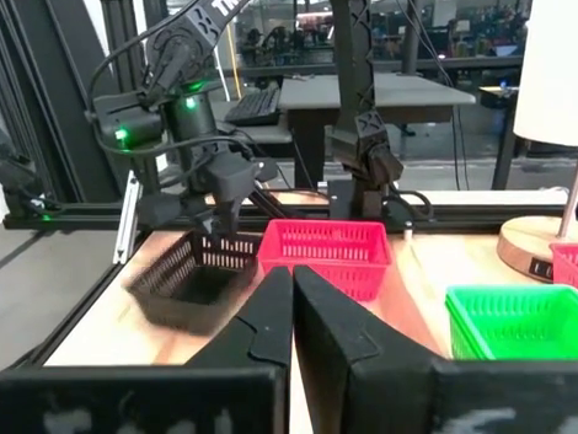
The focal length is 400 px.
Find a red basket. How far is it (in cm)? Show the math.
Pixel: (342, 247)
Endpoints: (266, 230), (386, 267)
Size in pixels = sqrt((386 - 266)**2 + (267 - 230)**2) = 126 px
Actual size ~ 16.1 cm
Depth = focal length * actual size / size in pixels = 400 * 16.1 / 126 = 51.1 cm
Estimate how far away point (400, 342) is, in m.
0.06
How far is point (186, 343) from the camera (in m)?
0.42
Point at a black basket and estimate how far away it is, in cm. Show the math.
Pixel: (187, 290)
Endpoints: (155, 324), (244, 235)
Size in pixels = sqrt((244 - 155)**2 + (324 - 235)**2) = 126 px
Actual size ~ 15.9 cm
Depth = focal length * actual size / size in pixels = 400 * 15.9 / 126 = 50.5 cm
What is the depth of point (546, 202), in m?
0.67
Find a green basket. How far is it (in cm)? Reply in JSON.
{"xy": [528, 322], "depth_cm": 36.2}
